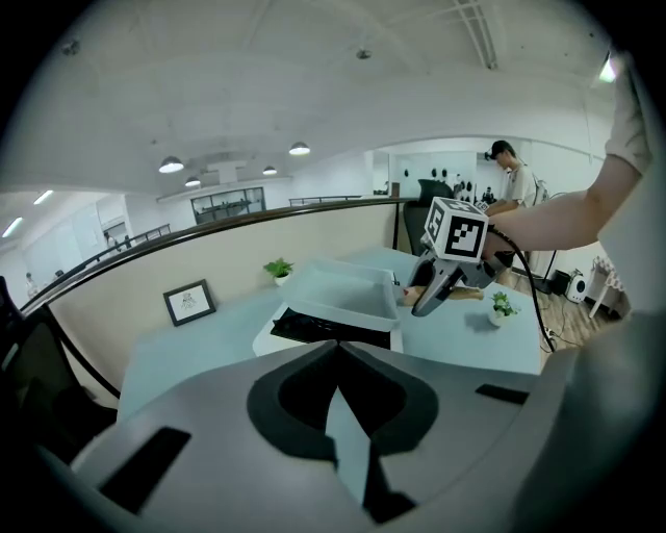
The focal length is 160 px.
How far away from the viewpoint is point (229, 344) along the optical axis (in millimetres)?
329

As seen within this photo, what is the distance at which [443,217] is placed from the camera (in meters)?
0.178

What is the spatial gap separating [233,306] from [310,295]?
348 millimetres

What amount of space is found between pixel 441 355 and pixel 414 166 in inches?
220.61

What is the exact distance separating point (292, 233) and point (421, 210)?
81.7 cm

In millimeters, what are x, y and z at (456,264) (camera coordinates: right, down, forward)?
(178, 0, 199)

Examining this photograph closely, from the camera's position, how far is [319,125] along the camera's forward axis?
12.497 feet

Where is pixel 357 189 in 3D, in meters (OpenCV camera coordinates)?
(0.656, -2.269, 4.453)

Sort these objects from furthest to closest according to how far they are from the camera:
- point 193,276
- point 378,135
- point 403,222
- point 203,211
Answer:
point 203,211 → point 378,135 → point 403,222 → point 193,276

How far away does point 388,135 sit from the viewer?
2.789m

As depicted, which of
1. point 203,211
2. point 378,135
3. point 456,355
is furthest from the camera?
point 203,211

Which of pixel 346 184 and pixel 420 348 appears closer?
pixel 420 348

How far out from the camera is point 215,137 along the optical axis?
3.119 metres

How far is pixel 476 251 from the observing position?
0.176 m

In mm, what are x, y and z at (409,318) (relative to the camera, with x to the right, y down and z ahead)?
(197, 142, 386)

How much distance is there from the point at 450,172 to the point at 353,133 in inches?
114.22

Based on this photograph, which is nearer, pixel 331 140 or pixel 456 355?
pixel 456 355

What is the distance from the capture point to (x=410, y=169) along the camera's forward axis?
4.314 metres

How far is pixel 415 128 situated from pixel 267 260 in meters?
3.697

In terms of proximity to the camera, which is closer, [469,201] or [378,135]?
[378,135]

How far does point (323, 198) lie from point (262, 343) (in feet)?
19.563

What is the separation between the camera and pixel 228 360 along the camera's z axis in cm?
28.5

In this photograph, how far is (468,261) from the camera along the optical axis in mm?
186
